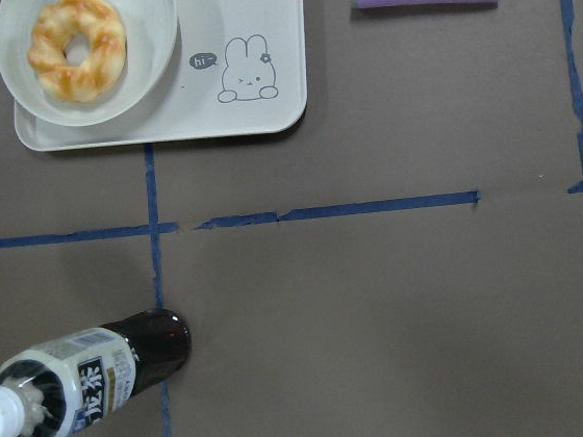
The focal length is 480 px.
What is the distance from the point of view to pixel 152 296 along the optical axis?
1.562ft

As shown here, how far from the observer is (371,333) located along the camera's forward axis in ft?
1.41

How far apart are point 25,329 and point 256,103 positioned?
0.33 m

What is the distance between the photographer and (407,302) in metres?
0.42

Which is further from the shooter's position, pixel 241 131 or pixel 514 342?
pixel 241 131

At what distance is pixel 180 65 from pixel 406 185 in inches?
9.85

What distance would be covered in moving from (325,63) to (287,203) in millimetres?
135

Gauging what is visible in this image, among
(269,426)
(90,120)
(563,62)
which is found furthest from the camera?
(90,120)

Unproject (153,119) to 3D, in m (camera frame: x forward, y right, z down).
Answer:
(0.479, -0.137, -0.099)

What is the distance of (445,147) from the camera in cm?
42.0

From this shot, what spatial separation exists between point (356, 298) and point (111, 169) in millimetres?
275

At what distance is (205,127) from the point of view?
46.8 centimetres

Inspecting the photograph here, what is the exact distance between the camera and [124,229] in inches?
19.10

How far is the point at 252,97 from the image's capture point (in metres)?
0.46

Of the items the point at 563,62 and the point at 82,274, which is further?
the point at 82,274

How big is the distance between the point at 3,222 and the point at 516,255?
508mm

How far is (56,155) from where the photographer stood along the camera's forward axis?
1.655 ft

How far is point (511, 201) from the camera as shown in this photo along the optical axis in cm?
40.7

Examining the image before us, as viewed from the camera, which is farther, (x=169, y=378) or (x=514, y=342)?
(x=169, y=378)

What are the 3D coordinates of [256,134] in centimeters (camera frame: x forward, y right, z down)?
(45.8, -3.3, -8.0)

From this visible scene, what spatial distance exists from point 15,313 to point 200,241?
0.22m

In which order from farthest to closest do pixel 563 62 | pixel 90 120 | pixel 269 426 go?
pixel 90 120 → pixel 269 426 → pixel 563 62

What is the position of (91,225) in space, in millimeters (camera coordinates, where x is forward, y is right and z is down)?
(493, -202, 7)
